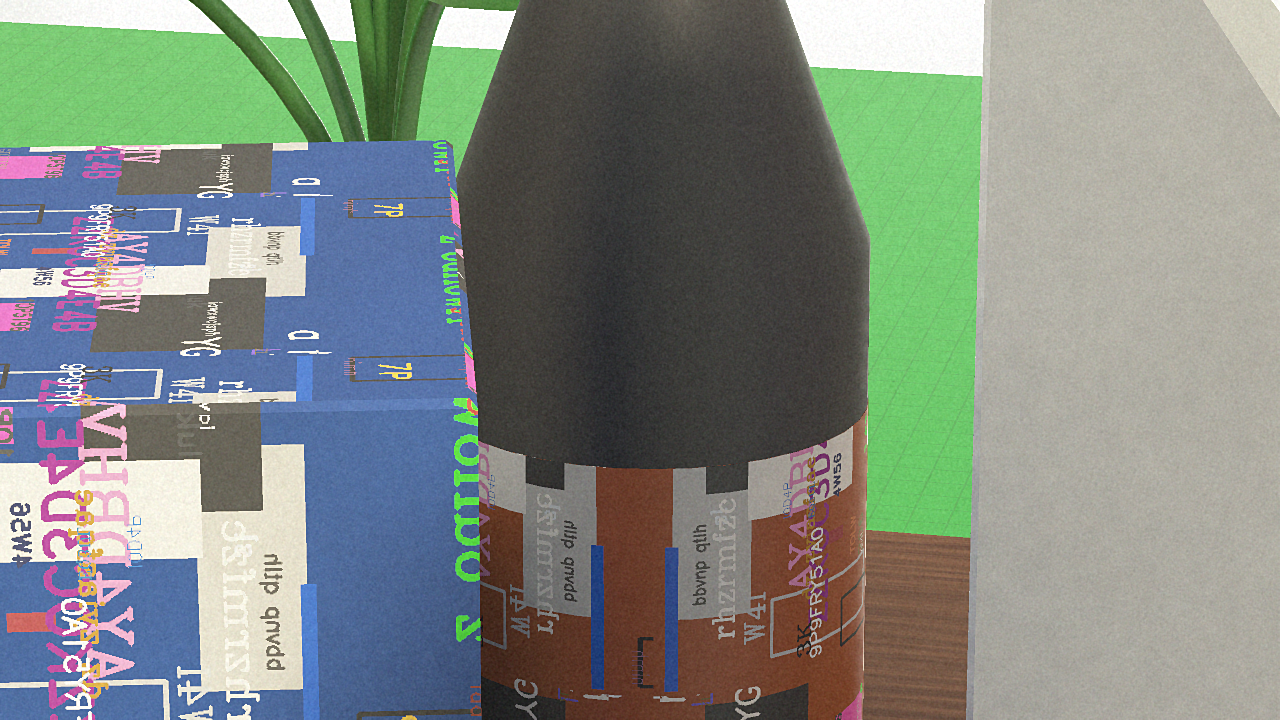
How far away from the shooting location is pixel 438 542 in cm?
41.8

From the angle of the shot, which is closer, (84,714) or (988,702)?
(84,714)

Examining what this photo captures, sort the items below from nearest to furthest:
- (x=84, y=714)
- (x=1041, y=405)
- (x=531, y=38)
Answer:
(x=84, y=714) < (x=1041, y=405) < (x=531, y=38)

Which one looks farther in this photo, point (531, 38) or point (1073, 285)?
point (531, 38)

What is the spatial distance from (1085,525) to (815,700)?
0.13 metres

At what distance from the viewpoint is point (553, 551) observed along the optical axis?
596 mm

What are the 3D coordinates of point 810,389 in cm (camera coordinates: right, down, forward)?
(2.3, 0.4, 59.5)

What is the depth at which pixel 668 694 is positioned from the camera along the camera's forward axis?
599mm

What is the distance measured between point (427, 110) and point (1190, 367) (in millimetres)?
4392

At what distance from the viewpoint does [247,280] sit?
0.45 metres

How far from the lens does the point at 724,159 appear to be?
584mm

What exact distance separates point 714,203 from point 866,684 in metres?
0.25

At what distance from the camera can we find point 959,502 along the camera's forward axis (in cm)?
367.2

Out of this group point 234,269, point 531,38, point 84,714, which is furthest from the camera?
point 531,38

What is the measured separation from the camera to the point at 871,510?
3654 millimetres

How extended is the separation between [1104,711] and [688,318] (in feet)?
0.35

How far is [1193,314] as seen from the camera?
48.2cm

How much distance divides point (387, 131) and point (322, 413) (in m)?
0.39

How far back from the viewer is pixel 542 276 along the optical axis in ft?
1.92

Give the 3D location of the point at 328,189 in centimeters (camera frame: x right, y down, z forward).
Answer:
(-3.4, -1.8, 48.1)

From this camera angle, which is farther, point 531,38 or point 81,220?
point 531,38

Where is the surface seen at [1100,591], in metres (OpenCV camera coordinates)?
(0.051, 0.026, 0.492)

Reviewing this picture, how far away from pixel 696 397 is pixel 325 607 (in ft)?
0.57
